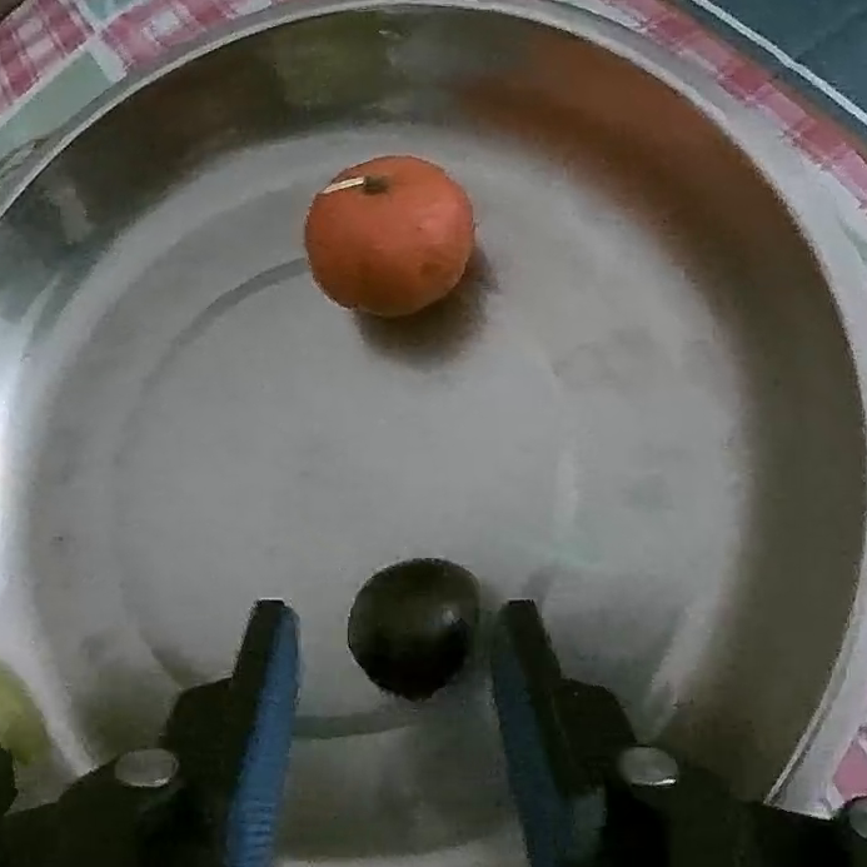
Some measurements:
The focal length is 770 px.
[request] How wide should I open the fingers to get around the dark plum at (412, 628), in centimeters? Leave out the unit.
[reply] 2.3
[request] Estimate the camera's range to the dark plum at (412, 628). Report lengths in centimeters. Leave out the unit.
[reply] 13.1
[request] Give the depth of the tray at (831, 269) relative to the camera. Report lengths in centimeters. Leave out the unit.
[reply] 11.9
